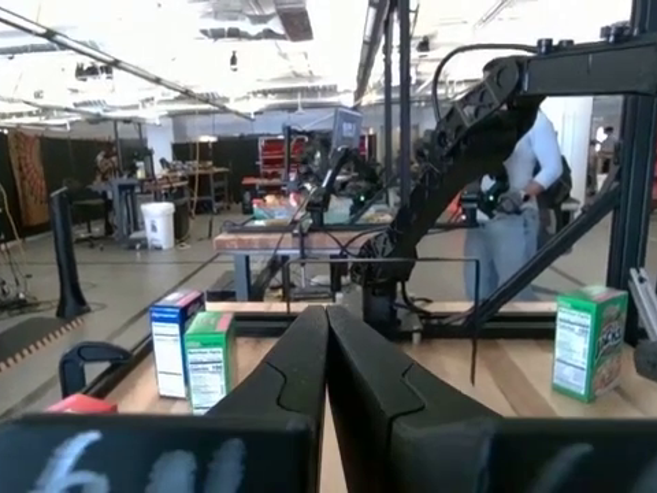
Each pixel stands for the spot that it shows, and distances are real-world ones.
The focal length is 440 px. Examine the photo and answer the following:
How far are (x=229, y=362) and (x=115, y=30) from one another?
205.94 inches

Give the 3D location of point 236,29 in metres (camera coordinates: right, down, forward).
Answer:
(-1.027, -2.401, 4.826)

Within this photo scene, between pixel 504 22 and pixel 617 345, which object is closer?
pixel 617 345

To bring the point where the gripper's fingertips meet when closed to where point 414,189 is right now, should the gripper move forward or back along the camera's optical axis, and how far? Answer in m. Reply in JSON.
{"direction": "forward", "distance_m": 0.493}

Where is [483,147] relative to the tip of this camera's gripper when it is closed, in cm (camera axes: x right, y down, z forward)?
(17.0, -13.0, 39.6)

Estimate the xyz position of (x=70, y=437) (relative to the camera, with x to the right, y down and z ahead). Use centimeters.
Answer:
(-2.0, 1.5, 3.2)

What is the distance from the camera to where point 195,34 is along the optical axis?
4855mm

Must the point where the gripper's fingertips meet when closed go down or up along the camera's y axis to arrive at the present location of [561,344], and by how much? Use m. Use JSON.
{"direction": "down", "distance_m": 0.098}

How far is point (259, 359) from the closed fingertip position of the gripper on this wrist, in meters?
0.583

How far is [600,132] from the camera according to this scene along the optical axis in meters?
4.607

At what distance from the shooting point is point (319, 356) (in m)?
0.076

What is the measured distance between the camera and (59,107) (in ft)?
16.036

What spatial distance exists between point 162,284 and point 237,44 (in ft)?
9.439

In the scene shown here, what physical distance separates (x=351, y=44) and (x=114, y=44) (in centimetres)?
265.9

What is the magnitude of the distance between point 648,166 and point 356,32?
483.5 cm

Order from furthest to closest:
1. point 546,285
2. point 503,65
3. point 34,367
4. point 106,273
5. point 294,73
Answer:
point 294,73 → point 106,273 → point 546,285 → point 34,367 → point 503,65

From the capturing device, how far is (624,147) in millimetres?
668

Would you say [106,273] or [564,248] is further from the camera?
[106,273]

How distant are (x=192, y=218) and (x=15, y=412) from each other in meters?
3.921

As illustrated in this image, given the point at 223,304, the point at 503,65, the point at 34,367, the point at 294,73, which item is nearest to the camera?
the point at 503,65

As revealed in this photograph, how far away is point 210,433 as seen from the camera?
0.033m

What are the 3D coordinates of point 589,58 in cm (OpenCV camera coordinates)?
(20.3, -14.8, 36.5)

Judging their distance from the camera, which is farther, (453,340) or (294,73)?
(294,73)

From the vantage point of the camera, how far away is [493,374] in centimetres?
61.2

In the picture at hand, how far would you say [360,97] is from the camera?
493.1 cm

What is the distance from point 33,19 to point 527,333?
16.687ft

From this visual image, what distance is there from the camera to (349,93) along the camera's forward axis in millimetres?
5255
